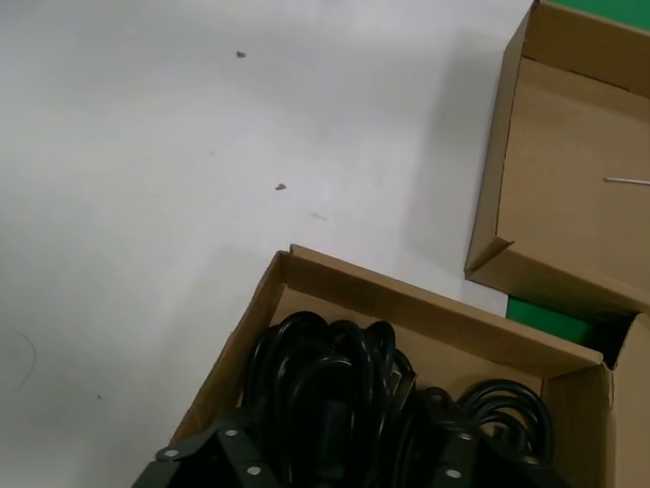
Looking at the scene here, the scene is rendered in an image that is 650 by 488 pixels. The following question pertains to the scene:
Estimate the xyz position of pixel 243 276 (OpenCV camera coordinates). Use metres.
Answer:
(-0.053, 0.021, 0.274)

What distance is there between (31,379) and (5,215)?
4.53 inches

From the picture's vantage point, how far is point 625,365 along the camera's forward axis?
0.222 meters

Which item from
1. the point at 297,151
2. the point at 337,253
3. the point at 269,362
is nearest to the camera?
the point at 269,362

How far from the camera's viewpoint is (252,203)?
0.974 feet

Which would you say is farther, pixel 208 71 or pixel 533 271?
pixel 208 71

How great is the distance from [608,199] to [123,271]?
36.6 cm

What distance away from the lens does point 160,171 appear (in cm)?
30.2

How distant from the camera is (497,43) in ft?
1.290

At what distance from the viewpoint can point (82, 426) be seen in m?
0.230

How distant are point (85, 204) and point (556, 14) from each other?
1.308 ft

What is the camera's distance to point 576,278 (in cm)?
23.9

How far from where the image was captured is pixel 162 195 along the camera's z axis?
11.56 inches

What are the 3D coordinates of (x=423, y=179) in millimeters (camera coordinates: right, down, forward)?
(74, -49, 318)

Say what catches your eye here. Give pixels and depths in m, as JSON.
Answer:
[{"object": "box walls", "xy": [426, 316], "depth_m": 0.240}, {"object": "empty box", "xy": [575, 176], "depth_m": 0.337}]

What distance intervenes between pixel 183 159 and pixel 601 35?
359mm

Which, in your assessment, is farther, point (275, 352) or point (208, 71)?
point (208, 71)

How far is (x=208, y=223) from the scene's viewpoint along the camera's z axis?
0.288 m
